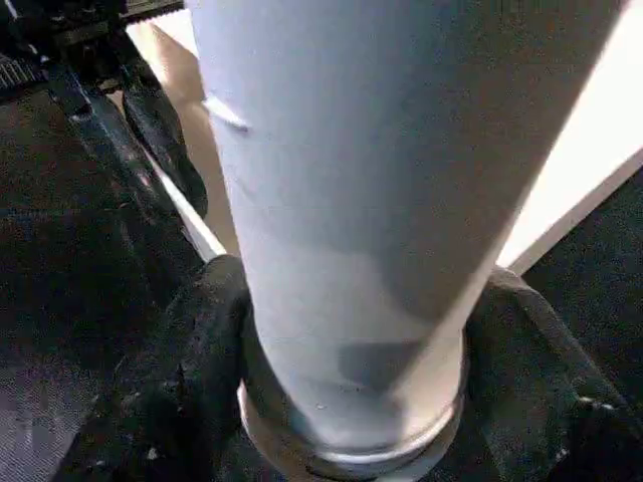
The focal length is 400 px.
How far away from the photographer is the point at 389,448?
8.4cm

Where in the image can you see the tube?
(352, 251)

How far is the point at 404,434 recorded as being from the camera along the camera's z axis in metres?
0.083

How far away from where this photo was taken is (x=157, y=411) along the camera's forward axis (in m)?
0.062

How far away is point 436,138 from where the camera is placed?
4.1cm

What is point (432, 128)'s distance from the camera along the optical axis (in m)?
0.041

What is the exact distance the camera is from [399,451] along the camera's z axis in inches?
3.31

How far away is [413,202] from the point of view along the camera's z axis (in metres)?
0.046

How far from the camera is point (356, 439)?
3.25 inches
